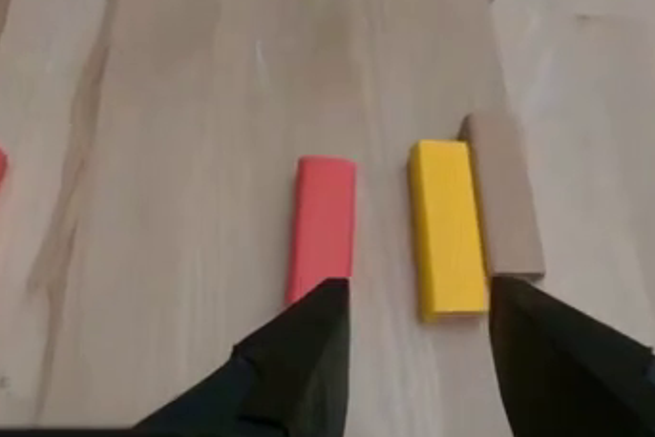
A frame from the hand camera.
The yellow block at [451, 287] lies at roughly 0.23 m from the camera.
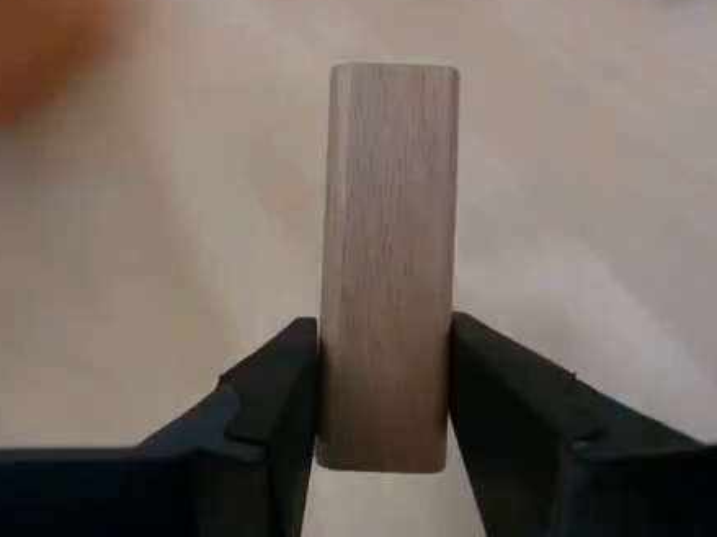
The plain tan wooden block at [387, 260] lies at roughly 0.10 m from the camera.
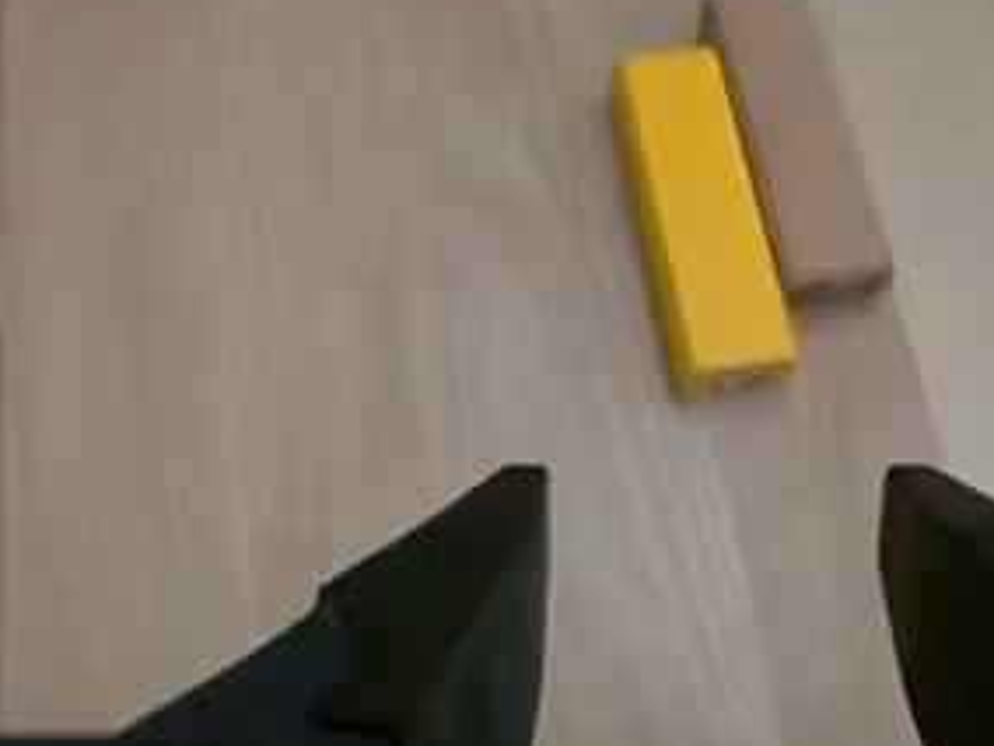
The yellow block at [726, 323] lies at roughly 0.23 m from the camera.
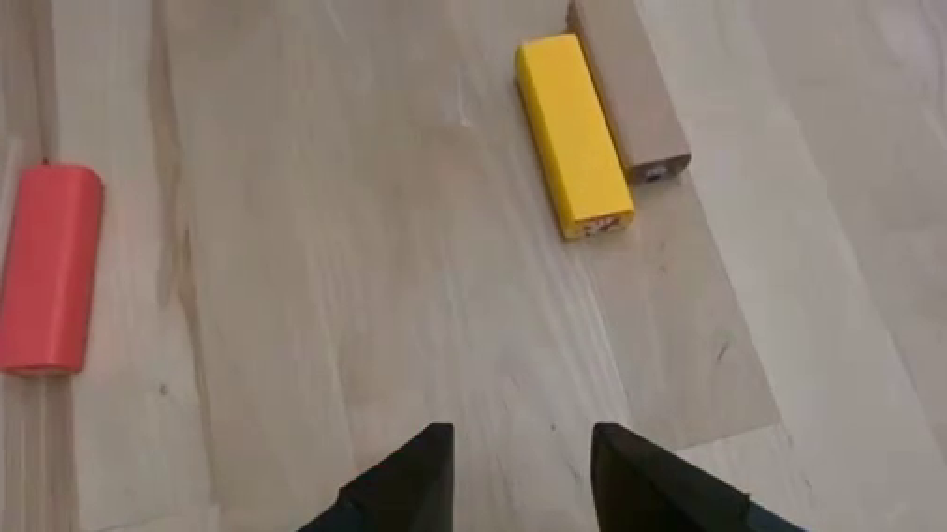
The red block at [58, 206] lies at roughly 0.21 m from the camera.
